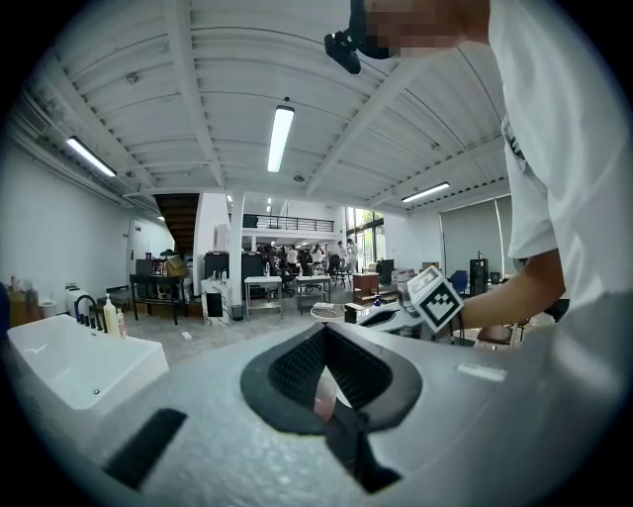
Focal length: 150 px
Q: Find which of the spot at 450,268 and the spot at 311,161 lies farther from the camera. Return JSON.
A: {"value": "spot at 450,268"}
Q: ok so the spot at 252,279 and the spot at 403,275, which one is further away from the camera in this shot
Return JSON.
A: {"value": "spot at 403,275"}
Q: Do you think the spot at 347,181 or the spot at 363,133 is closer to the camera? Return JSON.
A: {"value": "spot at 363,133"}
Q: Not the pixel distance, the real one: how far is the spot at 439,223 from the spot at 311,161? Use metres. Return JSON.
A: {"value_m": 4.37}
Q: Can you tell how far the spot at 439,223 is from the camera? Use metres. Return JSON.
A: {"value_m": 4.02}
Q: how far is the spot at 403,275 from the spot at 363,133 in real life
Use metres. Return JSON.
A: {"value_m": 4.23}
